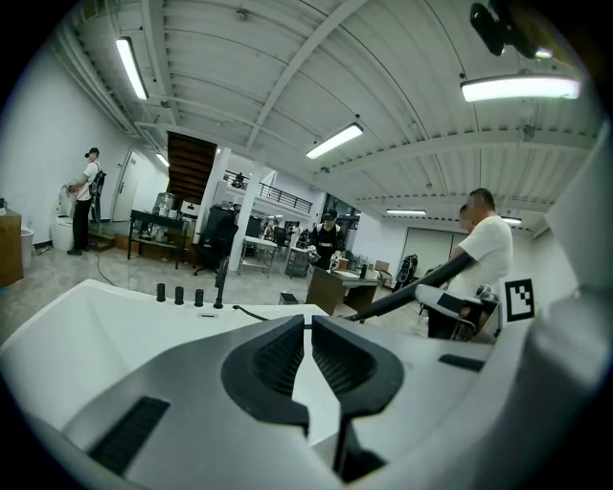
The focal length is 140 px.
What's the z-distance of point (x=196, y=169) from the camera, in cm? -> 328.4 cm
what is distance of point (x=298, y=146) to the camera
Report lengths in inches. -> 107.1 in
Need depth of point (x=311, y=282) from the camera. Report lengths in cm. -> 181.0 cm
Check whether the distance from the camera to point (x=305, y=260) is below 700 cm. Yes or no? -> yes
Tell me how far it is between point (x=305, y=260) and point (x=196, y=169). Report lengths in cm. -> 410.9 cm
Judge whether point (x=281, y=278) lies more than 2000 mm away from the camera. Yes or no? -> yes
